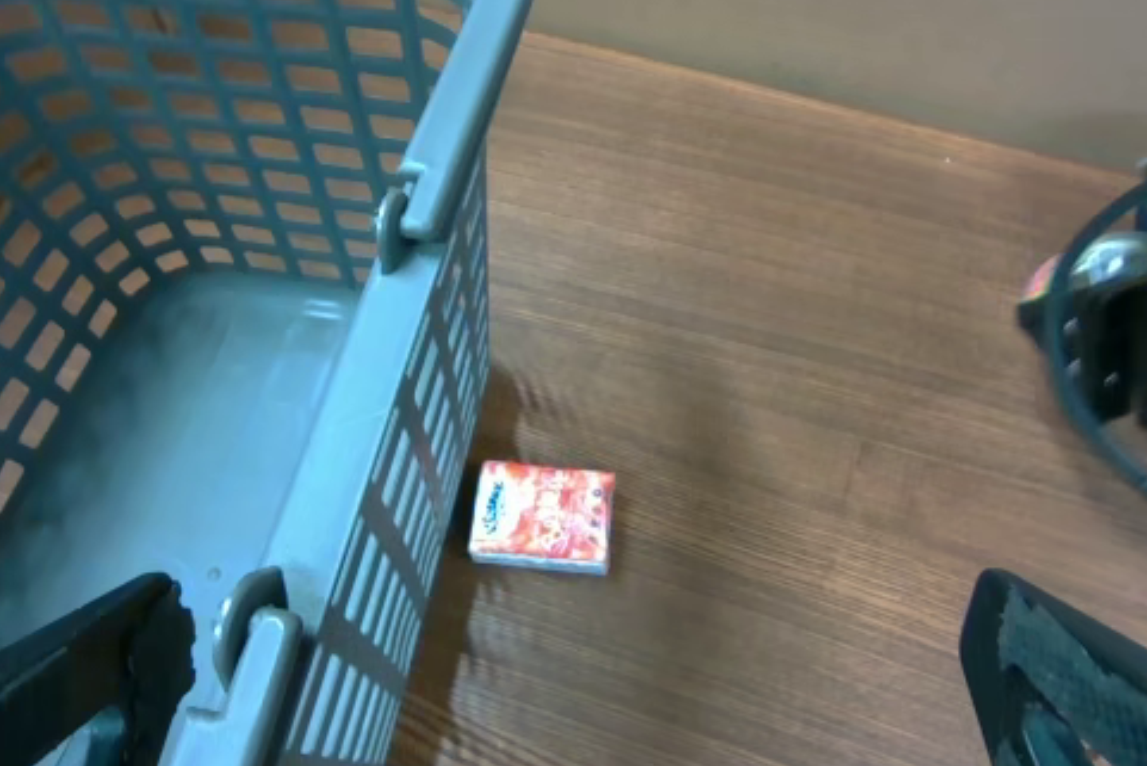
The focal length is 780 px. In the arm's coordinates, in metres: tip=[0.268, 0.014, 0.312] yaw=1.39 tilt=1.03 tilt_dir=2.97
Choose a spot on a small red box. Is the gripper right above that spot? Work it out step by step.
Small red box: pixel (542, 504)
Spot straight below the gripper: below the picture
Offset right in the picture: about -0.022 m
Offset up in the picture: about 0.126 m
Picture right, in the arm's axes = (cos(yaw), sin(yaw)) = (cos(1.39), sin(1.39)) = (0.180, 0.984)
Picture up, in the arm's axes = (-sin(yaw), cos(yaw)) = (-0.984, 0.180)
Move = offset right * picture right + offset up * picture up = -0.022 * (0.180, 0.984) + 0.126 * (-0.984, 0.180) = (-0.128, 0.001) m
Goal = tip + move = (0.268, 0.014) + (-0.128, 0.001) = (0.140, 0.015) m
Distance to move = sqrt((-0.128)^2 + 0.001^2) = 0.128 m
Lined up (within 0.02 m)? 0.128 >= 0.02, so no
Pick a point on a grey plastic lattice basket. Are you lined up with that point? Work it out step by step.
Grey plastic lattice basket: pixel (151, 363)
Spot straight below the gripper: below the picture
Offset right in the picture: about -0.257 m
Offset up in the picture: about 0.212 m
Picture right, in the arm's axes = (cos(yaw), sin(yaw)) = (cos(1.39), sin(1.39)) = (0.180, 0.984)
Picture up, in the arm's axes = (-sin(yaw), cos(yaw)) = (-0.984, 0.180)
Move = offset right * picture right + offset up * picture up = -0.257 * (0.180, 0.984) + 0.212 * (-0.984, 0.180) = (-0.255, -0.215) m
Goal = tip + move = (0.268, 0.014) + (-0.255, -0.215) = (0.013, -0.201) m
Distance to move = sqrt((-0.255)^2 + (-0.215)^2) = 0.334 m
Lined up (within 0.02 m)? 0.334 >= 0.02, so no
